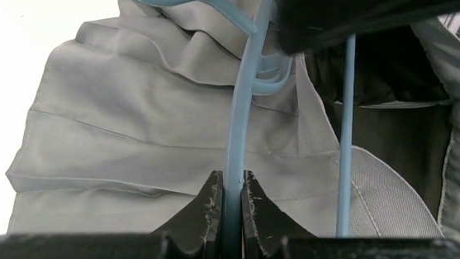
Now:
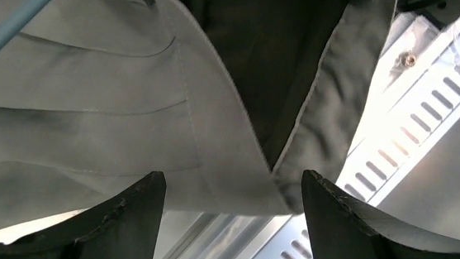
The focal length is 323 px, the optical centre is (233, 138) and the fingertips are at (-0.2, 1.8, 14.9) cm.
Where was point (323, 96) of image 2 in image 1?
[456, 200]
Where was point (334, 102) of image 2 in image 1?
out of view
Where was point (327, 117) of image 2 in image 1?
out of view
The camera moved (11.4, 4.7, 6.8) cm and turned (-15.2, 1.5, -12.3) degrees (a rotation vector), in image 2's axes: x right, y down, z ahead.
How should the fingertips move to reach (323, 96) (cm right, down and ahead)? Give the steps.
Match in image 1: (456, 200)
Lens distortion: small
Without the rotation = (456, 200) rotated by (15.2, -1.5, 12.3) degrees = (428, 157)
Shift in x = 428 - 323 = 105 px
Pixels from centre = 428 - 233 = 195 px
Depth = (focal length · move right - pixels from centre · move ahead) / shift = (323 · 11.4 - 195 · 6.8) / 105 = (3682.2 - 1326) / 105 = 2356.2 / 105 = 22.4 cm
Right of the camera = (x - centre x) · depth / focal length = (323 - 233) · 22.4 / 323 = 6.2 cm
Down from the camera = (y - centre y) · depth / focal length = (96 - 138) · 22.4 / 323 = -2.9 cm
From the fingertips = (right, down, depth) - fingertips = (6.2, -2.9, 22.4) - (-0.2, 1.8, 14.9) = (6.4, -4.7, 7.5) cm
Between the fingers? no
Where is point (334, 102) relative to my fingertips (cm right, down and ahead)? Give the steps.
Match in image 1: out of view, so can't triangulate
Estimated depth ≈ 21.2 cm
Right of the camera = (x - centre x) · depth / focal length = (334 - 233) · 21.2 / 323 = 6.6 cm
Down from the camera = (y - centre y) · depth / focal length = (102 - 138) · 21.2 / 323 = -2.4 cm
From the fingertips = (right, down, depth) - fingertips = (6.6, -2.4, 21.2) - (-0.2, 1.8, 14.9) = (6.8, -4.2, 6.3) cm
Between the fingers? no
